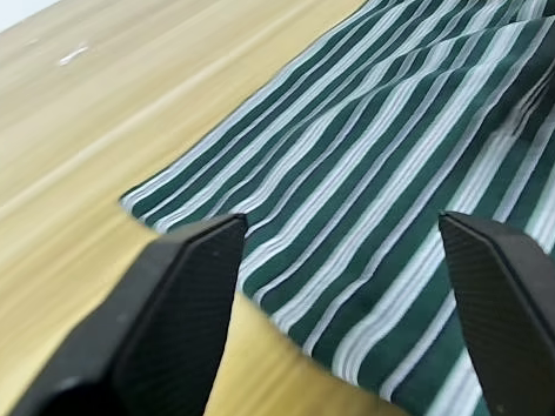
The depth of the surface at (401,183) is 18.1 cm.
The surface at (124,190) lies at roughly 25.2 cm from the camera.
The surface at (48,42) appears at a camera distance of 45.2 cm.
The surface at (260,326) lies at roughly 16.0 cm from the camera.
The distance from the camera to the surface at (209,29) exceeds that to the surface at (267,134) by 13.3 cm.
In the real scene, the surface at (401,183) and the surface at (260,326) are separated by 10.0 cm, point to point.
